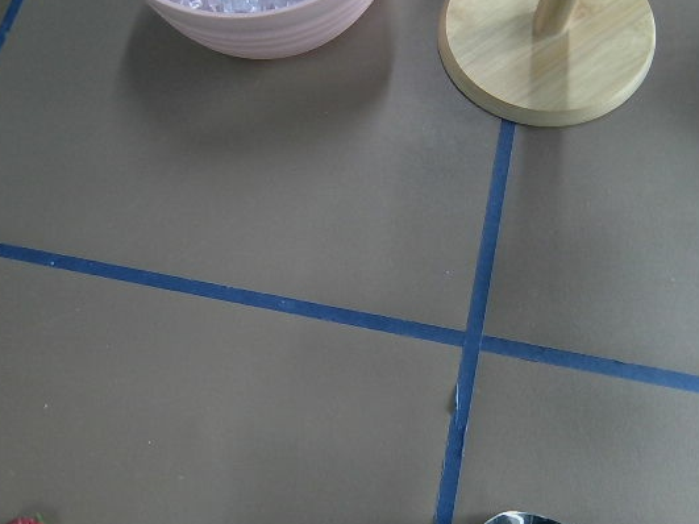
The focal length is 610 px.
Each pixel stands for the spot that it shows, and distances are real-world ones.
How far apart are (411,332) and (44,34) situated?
1.219ft

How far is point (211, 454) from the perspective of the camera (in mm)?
370

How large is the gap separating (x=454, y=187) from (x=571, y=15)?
0.516ft

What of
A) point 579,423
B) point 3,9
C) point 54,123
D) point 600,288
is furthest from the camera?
point 3,9

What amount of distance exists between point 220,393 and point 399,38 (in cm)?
28.7

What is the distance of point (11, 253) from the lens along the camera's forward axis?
42.2 cm

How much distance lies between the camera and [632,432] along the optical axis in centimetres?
36.1

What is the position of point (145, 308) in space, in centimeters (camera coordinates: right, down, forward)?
(-13.6, 3.1, 40.3)

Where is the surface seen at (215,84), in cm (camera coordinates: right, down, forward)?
(-10.0, -13.2, 45.6)

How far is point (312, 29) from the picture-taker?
391 mm

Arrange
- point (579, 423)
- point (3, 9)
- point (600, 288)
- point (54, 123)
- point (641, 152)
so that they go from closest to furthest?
point (579, 423) < point (600, 288) < point (641, 152) < point (54, 123) < point (3, 9)

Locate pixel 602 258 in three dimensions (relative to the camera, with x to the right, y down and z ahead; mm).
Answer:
(163, -2, 396)

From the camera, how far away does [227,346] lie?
1.284 ft

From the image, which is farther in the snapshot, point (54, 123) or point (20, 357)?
point (54, 123)

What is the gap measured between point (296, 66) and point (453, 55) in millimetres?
115

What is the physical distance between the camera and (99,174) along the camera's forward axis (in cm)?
43.8

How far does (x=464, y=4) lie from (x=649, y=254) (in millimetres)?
223

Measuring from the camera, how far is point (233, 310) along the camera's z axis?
0.40 metres

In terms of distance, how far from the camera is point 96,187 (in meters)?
0.43

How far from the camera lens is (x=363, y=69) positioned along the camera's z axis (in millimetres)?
453

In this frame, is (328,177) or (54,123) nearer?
(328,177)

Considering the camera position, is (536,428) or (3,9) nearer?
(536,428)

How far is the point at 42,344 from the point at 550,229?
0.34m
